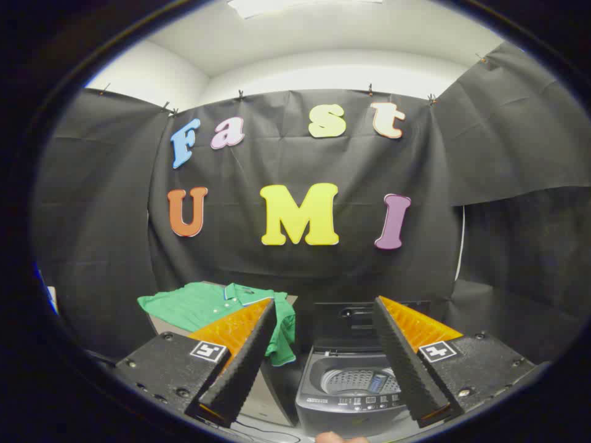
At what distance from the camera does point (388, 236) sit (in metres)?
0.819

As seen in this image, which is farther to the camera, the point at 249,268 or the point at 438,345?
the point at 249,268

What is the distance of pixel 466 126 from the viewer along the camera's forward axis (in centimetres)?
50.6

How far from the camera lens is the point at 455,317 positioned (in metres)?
0.565

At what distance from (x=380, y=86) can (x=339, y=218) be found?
0.918 m

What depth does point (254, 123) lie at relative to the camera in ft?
2.964

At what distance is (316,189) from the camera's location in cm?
85.9

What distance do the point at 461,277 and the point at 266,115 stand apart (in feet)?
4.415

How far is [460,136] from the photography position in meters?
0.566

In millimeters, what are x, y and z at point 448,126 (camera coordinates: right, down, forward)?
(715, -551, 634)

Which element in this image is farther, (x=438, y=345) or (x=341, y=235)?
(x=341, y=235)

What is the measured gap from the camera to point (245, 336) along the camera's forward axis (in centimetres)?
8.8

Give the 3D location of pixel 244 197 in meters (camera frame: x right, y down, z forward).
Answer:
(-0.244, -0.131, 0.917)

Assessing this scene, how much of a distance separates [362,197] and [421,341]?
32.28 inches

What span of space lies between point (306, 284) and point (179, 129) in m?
1.324

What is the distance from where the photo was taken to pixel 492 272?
0.443 m

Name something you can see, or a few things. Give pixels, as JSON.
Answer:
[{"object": "desk", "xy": [292, 299]}]

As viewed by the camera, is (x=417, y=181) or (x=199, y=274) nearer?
(x=417, y=181)
